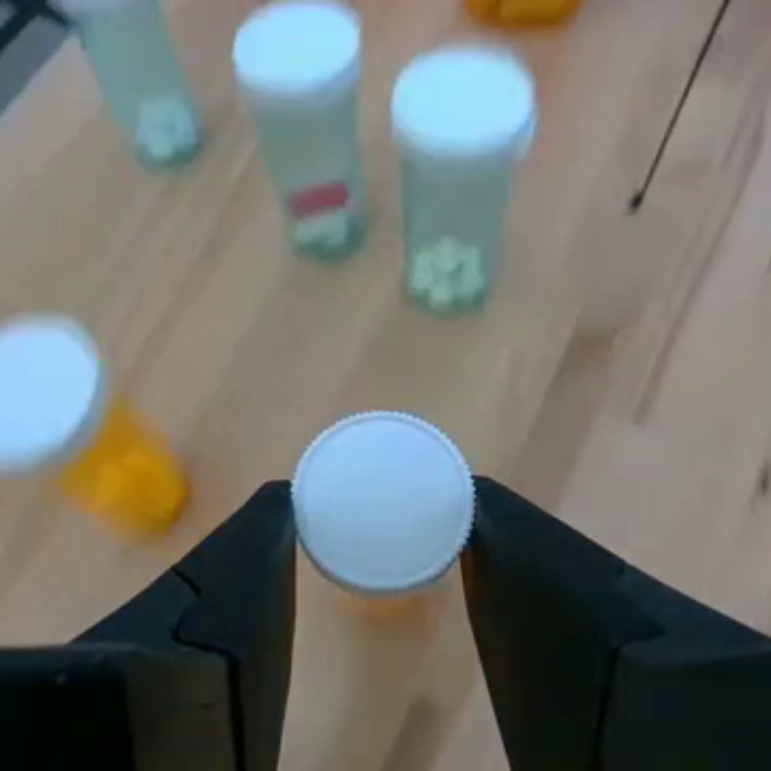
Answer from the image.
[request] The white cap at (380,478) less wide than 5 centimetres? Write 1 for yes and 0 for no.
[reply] 1
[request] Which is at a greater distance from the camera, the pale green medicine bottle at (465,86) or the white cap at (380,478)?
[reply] the pale green medicine bottle
